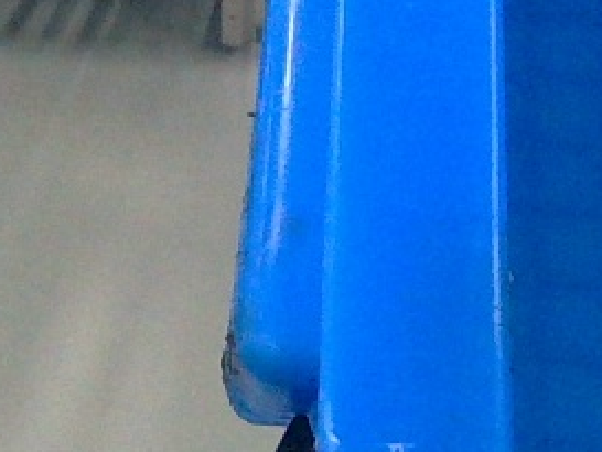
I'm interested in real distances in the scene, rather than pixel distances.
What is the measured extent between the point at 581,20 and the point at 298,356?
213 millimetres

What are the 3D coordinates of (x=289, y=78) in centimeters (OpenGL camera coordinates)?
(-0.1, 1.3, -7.9)

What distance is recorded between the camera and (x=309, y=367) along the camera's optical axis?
0.073 metres

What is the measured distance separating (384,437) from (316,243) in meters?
0.017

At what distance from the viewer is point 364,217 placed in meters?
0.073

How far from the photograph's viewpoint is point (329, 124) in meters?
0.076

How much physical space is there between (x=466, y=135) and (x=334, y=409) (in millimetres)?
25

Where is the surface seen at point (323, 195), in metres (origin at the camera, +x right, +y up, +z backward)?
(0.002, 0.003, -0.074)

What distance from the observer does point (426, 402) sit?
0.226 feet

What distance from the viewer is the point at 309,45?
0.259 ft

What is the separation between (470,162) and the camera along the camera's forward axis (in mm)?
74

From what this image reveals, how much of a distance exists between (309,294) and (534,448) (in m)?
0.172

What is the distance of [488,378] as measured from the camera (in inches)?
2.71

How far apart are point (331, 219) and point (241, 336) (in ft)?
0.042

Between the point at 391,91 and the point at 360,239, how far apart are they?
13 millimetres

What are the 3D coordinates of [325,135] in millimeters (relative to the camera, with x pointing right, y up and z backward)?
(2, 8, -76)

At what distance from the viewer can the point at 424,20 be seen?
0.254 ft

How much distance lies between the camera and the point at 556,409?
0.753ft
